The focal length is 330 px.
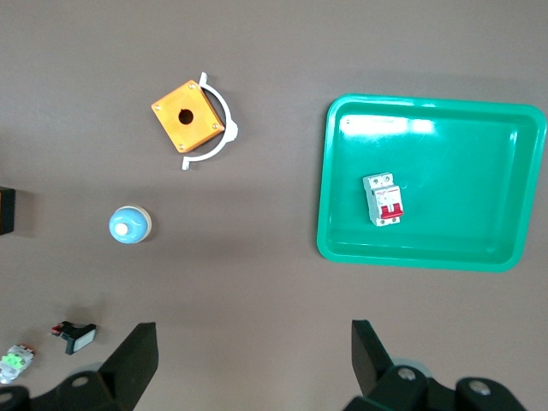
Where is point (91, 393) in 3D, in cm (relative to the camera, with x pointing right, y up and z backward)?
(-5.5, -5.5, -9.8)

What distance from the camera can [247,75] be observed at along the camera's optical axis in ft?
1.69

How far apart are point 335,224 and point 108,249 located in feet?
1.28

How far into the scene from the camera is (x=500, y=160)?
52.7 cm

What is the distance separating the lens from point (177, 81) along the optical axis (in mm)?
518

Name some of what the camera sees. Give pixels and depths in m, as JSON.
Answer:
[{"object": "breaker", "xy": [383, 199], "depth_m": 0.478}, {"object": "green tray", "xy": [445, 128], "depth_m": 0.521}]

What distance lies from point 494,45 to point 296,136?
329 millimetres

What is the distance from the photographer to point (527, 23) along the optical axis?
49.3 cm

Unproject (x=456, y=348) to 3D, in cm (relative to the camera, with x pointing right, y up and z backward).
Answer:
(32.3, -25.2, -58.6)

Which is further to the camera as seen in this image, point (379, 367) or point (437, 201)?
point (437, 201)

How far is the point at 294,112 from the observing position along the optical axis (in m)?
0.52

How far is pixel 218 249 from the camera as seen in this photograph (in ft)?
1.85

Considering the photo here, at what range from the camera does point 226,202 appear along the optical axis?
1.806 feet

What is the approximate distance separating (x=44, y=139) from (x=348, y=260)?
1.750 feet

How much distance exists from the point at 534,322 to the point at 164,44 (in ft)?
2.54

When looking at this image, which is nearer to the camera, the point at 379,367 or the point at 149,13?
the point at 379,367

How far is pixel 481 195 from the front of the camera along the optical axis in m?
0.54

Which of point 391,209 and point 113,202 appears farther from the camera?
point 113,202
